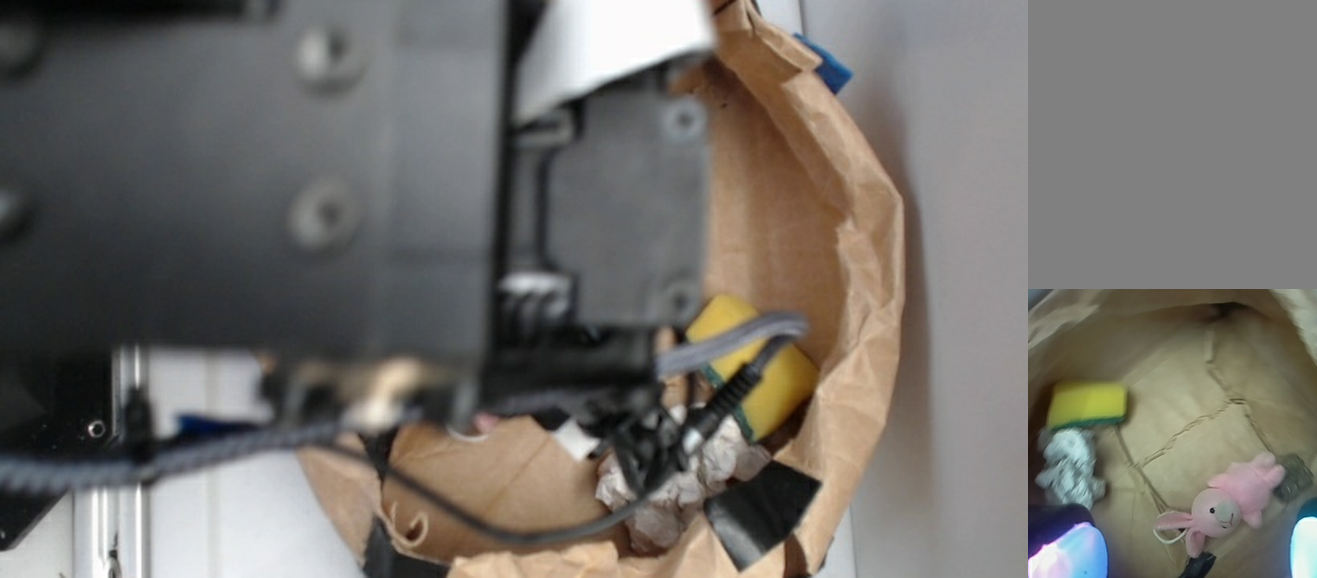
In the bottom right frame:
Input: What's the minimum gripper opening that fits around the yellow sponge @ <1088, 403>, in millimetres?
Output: 33 mm
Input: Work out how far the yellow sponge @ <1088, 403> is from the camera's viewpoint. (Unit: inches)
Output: 7.6 in
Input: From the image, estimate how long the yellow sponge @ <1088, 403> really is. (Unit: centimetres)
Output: 5.8 cm
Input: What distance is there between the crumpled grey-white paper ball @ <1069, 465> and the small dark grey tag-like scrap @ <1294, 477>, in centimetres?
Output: 16.6 cm
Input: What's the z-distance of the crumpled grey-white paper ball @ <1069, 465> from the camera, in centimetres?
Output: 17.7 cm
